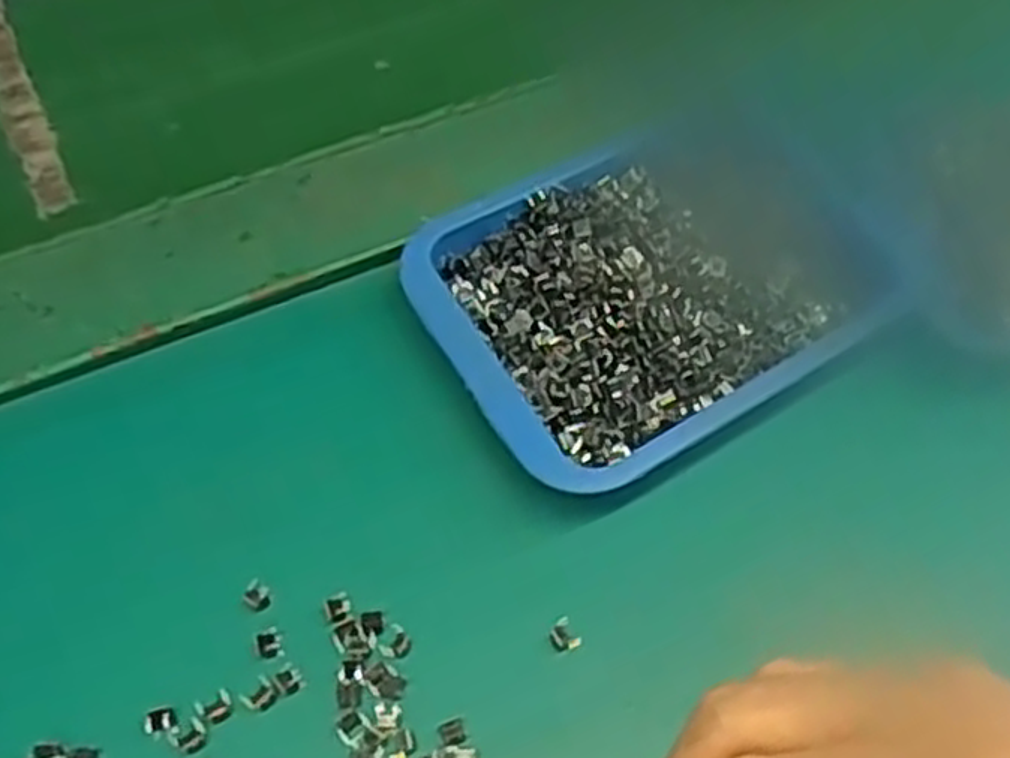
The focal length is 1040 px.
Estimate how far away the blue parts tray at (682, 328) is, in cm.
36.4
